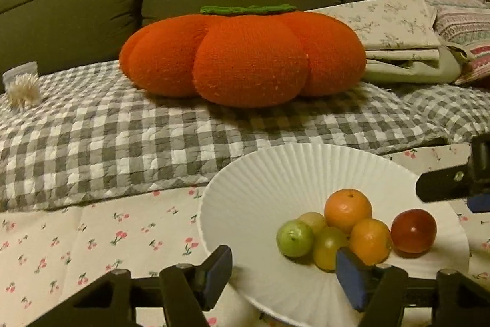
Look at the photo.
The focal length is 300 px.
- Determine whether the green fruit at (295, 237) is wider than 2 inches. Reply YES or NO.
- NO
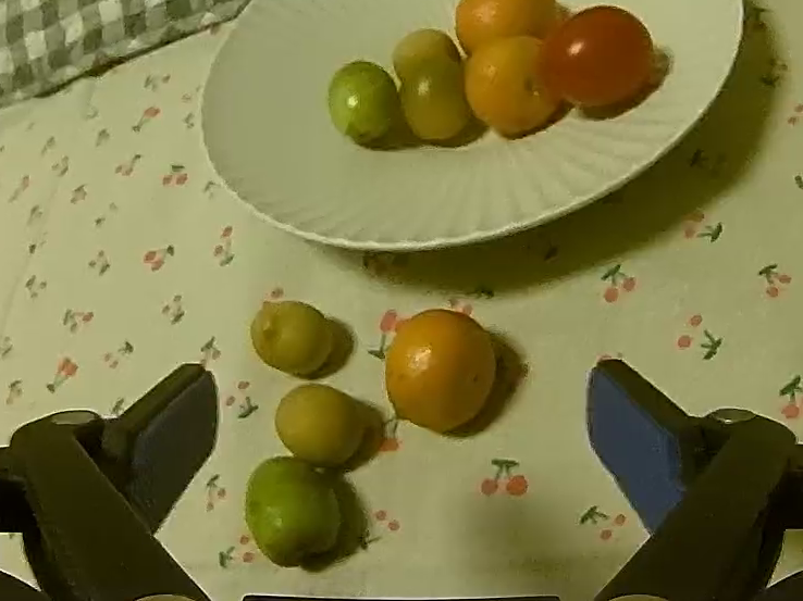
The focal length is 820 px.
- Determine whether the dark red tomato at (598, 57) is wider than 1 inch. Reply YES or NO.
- YES
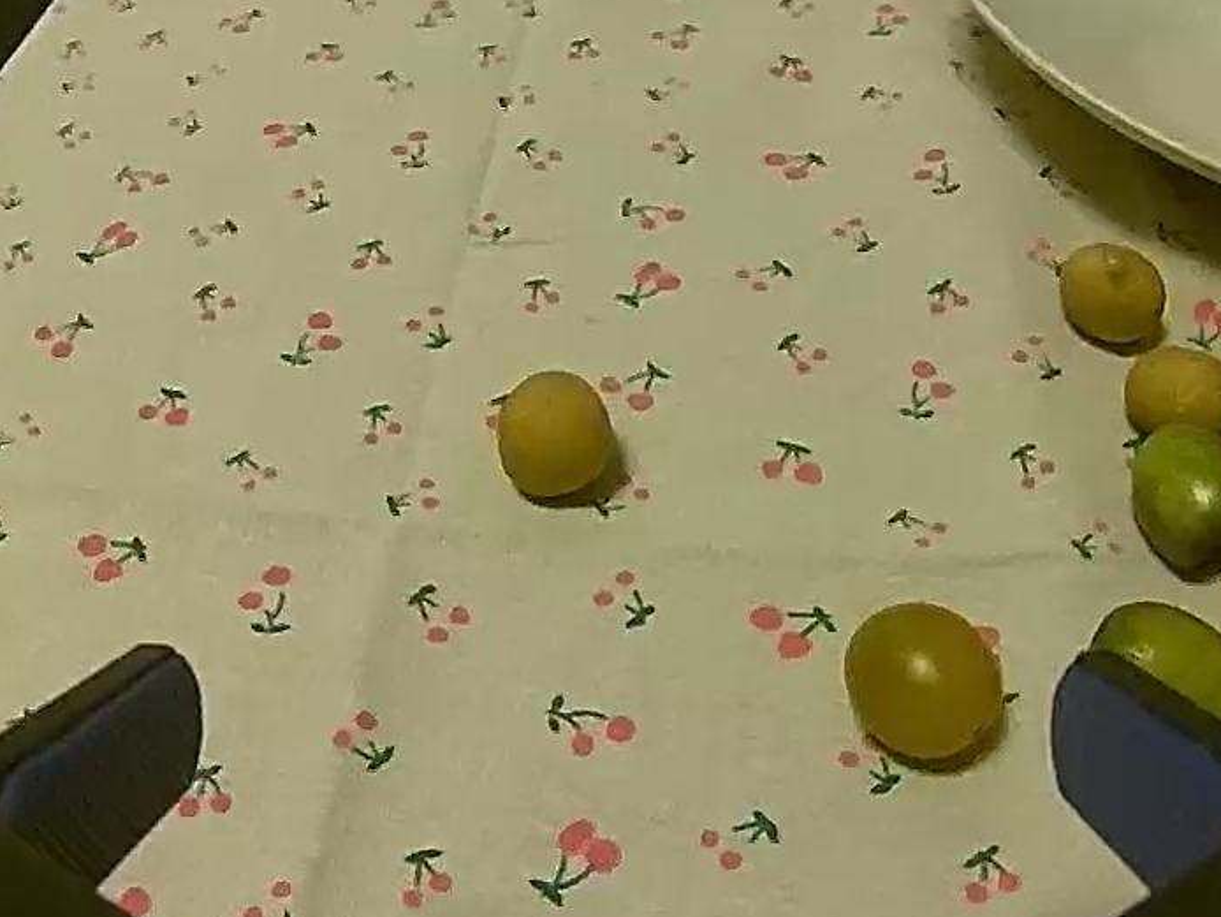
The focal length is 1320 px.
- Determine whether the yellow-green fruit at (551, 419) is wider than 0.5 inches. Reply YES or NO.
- YES
